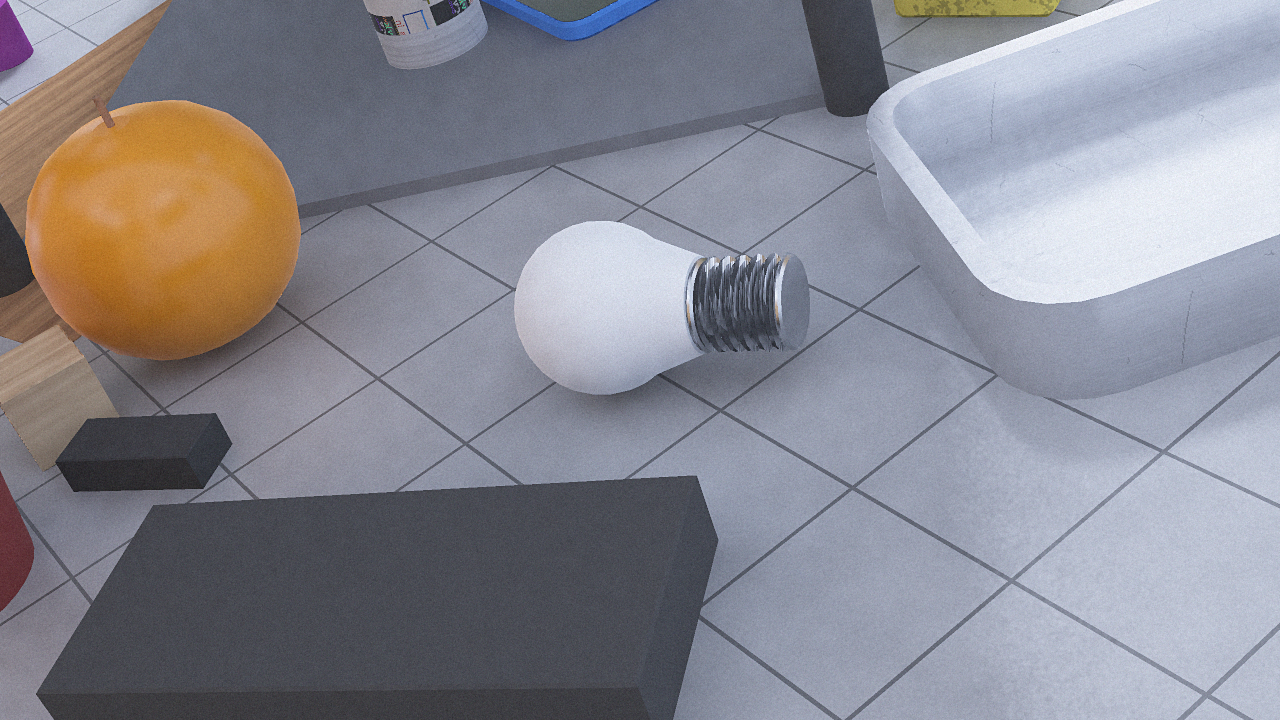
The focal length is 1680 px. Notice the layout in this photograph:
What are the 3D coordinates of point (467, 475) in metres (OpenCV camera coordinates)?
(-0.046, 0.031, 0.451)

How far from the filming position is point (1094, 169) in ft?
1.57

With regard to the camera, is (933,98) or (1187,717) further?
(933,98)

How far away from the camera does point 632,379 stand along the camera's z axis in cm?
44.4

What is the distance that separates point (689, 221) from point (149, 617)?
208 millimetres

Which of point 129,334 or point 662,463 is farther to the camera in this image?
point 129,334

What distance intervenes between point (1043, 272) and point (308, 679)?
0.22 m

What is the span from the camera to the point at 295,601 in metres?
0.39

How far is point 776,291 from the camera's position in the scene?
422 millimetres

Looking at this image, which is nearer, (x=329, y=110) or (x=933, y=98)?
(x=933, y=98)

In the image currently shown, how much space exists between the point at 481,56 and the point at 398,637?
1.075 feet

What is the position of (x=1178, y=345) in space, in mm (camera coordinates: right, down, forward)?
(129, -3, 403)

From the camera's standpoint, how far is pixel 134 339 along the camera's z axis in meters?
0.51

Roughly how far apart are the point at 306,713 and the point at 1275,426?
22.9 centimetres

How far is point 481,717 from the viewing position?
0.36 metres

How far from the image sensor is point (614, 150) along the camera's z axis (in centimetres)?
57.0

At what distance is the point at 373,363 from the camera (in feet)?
1.67
